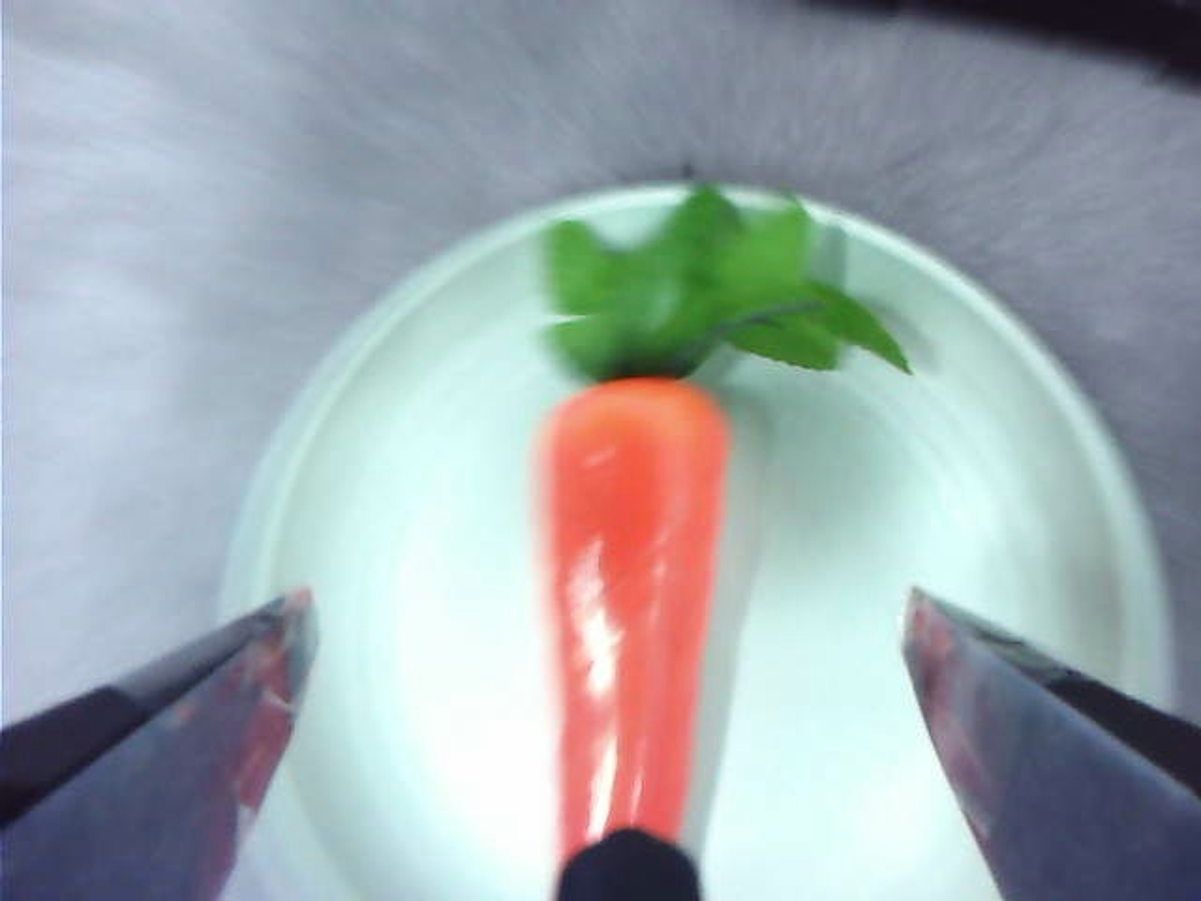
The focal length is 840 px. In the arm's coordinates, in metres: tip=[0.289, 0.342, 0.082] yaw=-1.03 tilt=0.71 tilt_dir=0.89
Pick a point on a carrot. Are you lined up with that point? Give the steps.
Carrot: pixel (635, 562)
Where the gripper would land if lowered vertically: (694, 640)
Error right in the picture ≈ -0.006 m
Error up in the picture ≈ 0.013 m
Picture right, in the arm's axes = (cos(yaw), sin(yaw)) = (cos(-1.03), sin(-1.03)) = (0.515, -0.857)
Picture up, in the arm's axes = (-sin(yaw), cos(yaw)) = (0.857, 0.515)
Move = error right × picture right + error up × picture up = -0.006 × (0.515, -0.857) + 0.013 × (0.857, 0.515) = (0.008, 0.012) m
Goal = tip + move = (0.289, 0.342) + (0.008, 0.012) = (0.297, 0.354) m
Distance to move = √(0.008² + 0.012²) = 0.014 m
Lined up (within 0.02 m)? 0.014 < 0.02, so yes
